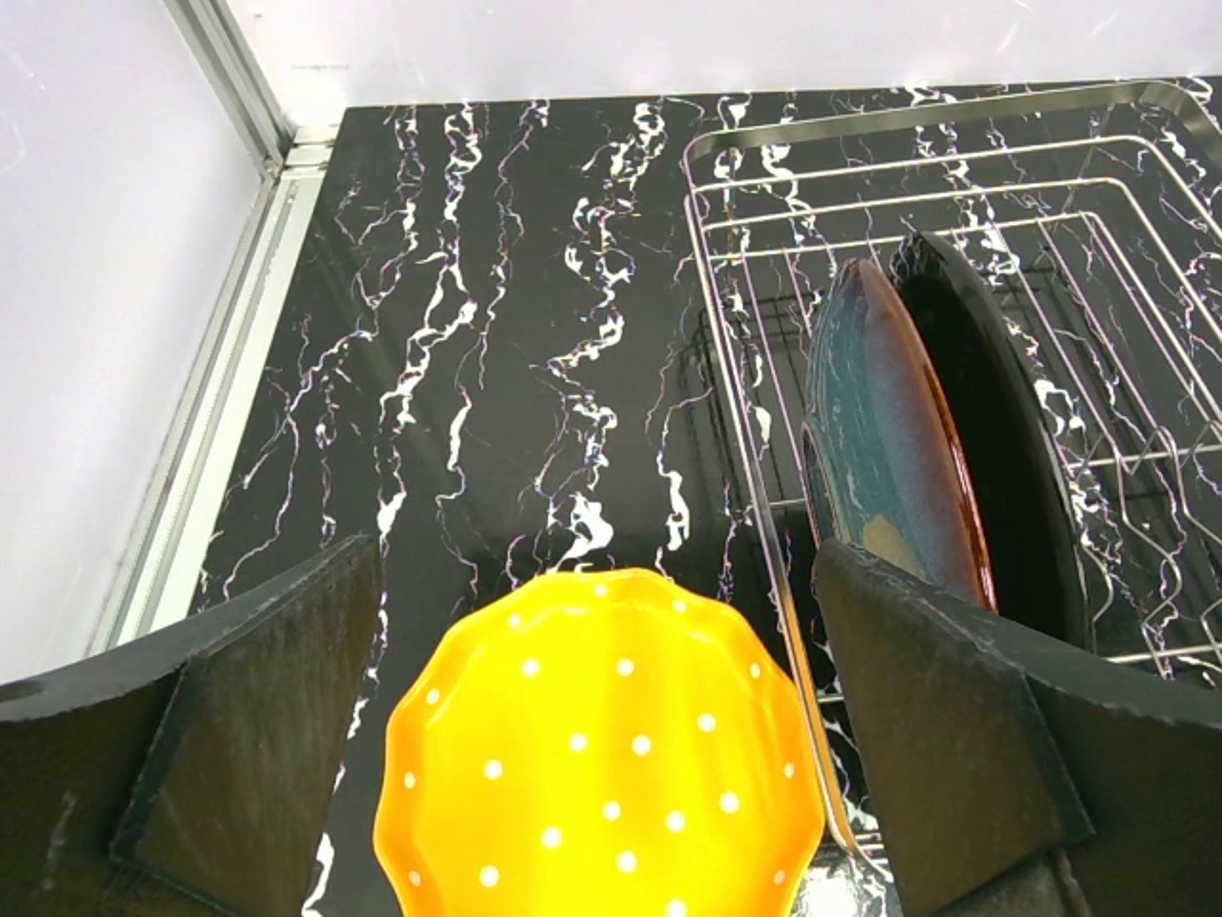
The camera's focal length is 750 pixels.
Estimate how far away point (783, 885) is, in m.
0.307
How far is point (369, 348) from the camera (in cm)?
52.6
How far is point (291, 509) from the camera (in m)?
0.466
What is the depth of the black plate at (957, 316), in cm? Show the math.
Physical span ≈ 2.3 cm
Edges: (965, 453), (1043, 428)
Apparent span = √((1043 − 965)² + (453 − 428)²) = 82 px
Depth = focal length × physical span ÷ apparent span = 750 × 2.3 ÷ 82 = 21.0 cm
